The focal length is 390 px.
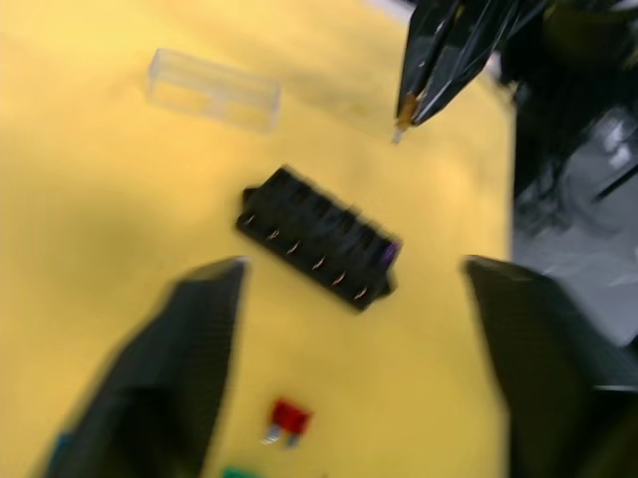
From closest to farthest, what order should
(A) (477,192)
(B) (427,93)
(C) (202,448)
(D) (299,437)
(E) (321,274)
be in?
(C) (202,448) < (B) (427,93) < (D) (299,437) < (E) (321,274) < (A) (477,192)

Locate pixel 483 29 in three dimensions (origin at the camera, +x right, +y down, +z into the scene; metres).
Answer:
(0.064, -0.082, 0.151)

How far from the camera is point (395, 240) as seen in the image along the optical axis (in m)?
0.23

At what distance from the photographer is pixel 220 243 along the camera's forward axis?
0.734ft

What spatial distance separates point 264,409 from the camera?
180 millimetres

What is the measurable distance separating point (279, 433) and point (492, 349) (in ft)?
0.41

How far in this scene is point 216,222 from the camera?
0.23 meters

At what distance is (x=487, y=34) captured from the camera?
6.05 inches

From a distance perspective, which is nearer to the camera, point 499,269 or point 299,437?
point 499,269

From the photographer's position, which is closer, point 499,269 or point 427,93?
point 499,269

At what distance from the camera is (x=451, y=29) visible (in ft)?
0.48

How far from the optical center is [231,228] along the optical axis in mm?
232

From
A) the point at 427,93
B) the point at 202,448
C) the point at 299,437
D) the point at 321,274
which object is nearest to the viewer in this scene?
the point at 202,448

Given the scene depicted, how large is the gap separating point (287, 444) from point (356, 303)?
82 mm

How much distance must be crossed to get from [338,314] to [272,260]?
0.05 meters

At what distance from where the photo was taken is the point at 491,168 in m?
0.37

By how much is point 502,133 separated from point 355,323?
312 mm

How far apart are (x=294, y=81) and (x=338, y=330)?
0.23 metres

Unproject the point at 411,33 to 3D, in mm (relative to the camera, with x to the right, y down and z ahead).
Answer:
(35, -80, 150)

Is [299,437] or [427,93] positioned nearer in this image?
[427,93]

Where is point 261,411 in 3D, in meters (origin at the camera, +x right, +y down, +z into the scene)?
(-0.027, 0.079, 0.179)

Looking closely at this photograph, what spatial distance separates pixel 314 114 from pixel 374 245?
0.15m

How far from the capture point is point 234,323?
8.8 cm
